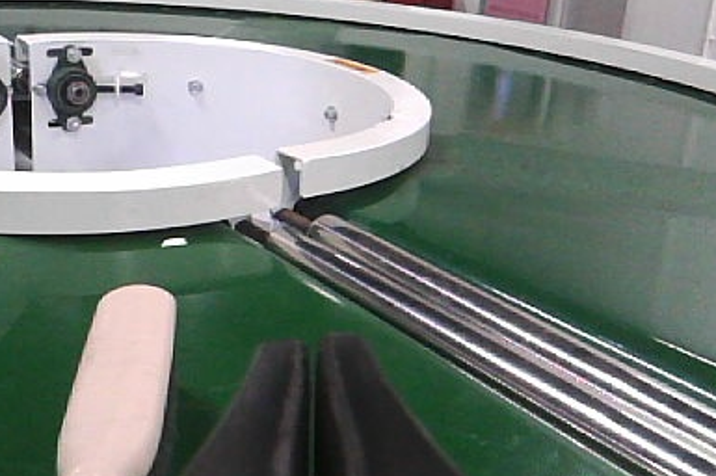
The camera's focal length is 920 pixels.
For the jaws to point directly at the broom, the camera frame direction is down.
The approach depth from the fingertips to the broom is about 18.7 centimetres.
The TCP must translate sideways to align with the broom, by 7.2 centimetres left.
